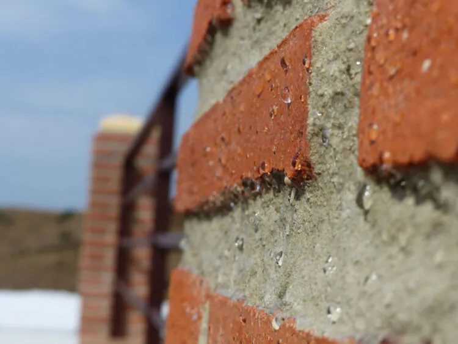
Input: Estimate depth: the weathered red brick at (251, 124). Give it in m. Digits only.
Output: 0.452
